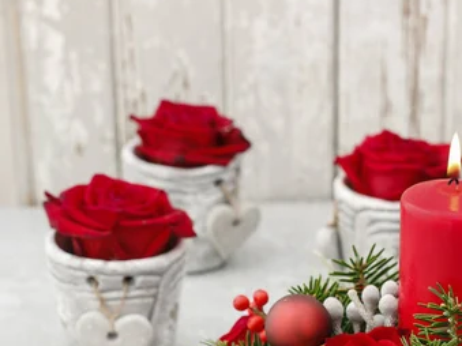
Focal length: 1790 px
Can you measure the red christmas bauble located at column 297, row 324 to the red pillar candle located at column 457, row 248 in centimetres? 11.6 centimeters
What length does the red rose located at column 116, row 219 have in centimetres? 9.9 centimeters
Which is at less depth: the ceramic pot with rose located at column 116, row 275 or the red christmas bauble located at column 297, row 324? the red christmas bauble
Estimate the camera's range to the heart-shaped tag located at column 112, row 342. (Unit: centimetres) 120.4 centimeters
